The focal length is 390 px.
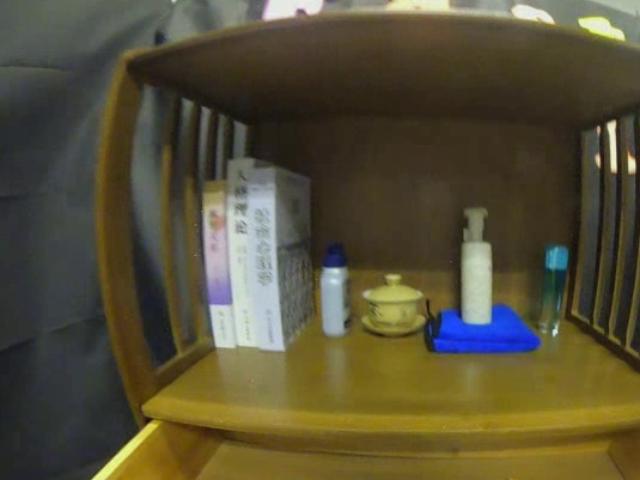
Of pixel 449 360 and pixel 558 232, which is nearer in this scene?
pixel 449 360

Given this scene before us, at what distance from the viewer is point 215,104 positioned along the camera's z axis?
1.588ft

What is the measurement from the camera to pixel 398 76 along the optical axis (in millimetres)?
400

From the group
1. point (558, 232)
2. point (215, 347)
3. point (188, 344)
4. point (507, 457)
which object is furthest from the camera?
point (558, 232)

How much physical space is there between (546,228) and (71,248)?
991mm

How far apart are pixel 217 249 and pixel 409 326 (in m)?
0.269

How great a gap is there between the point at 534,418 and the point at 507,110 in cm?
45.4

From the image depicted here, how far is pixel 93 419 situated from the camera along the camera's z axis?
760 mm

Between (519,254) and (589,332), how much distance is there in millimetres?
179

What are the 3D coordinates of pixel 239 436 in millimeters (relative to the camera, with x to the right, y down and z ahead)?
(-109, 260, 411)

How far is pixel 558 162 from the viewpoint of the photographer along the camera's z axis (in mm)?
537

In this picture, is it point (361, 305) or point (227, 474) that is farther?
point (361, 305)

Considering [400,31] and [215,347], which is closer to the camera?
[400,31]

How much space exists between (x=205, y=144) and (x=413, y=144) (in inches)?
12.04

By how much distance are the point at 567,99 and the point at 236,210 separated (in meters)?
0.428

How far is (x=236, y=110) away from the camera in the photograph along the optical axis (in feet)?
1.741

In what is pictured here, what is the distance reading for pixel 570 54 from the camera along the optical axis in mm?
265

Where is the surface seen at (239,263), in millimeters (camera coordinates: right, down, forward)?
(-97, 30, 466)

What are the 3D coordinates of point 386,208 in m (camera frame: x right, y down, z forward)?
(0.100, -0.056, 0.596)

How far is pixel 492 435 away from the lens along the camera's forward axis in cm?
24.5

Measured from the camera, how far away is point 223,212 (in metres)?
0.468

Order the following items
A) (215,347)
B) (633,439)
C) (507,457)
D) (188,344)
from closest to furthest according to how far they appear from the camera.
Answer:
(633,439)
(507,457)
(188,344)
(215,347)

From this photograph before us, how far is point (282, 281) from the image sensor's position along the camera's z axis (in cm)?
47.1
